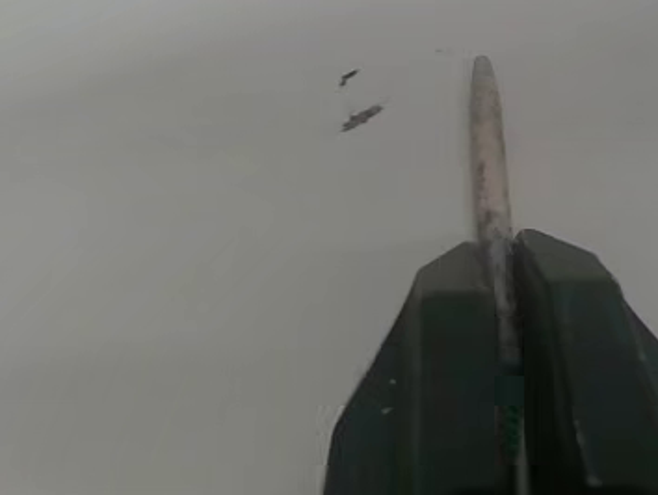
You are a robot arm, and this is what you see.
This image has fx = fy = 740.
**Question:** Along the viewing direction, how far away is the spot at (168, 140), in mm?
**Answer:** 133 millimetres

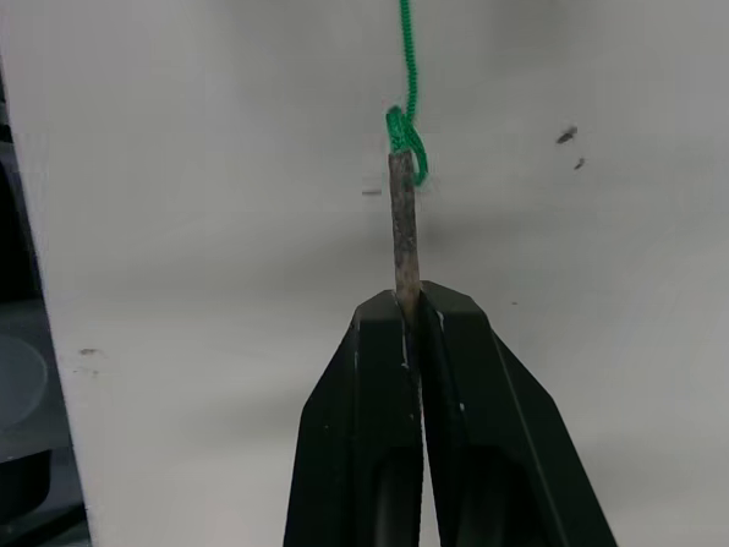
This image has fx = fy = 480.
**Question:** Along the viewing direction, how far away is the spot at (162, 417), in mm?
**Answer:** 139 millimetres

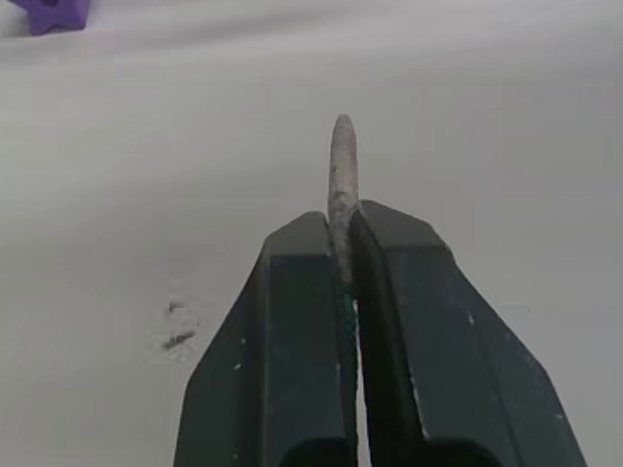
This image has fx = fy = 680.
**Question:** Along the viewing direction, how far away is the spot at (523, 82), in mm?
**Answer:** 226 millimetres

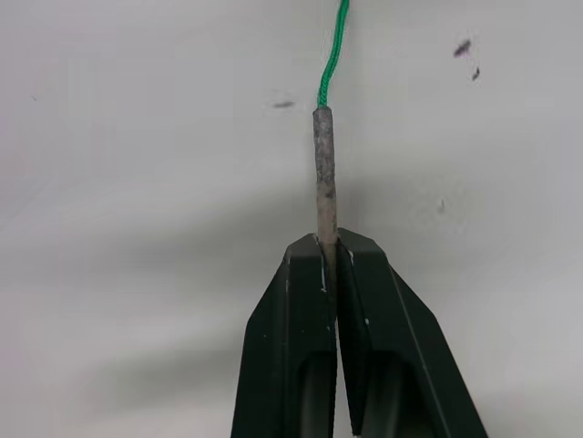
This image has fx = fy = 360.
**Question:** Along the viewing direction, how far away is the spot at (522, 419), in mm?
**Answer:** 101 millimetres

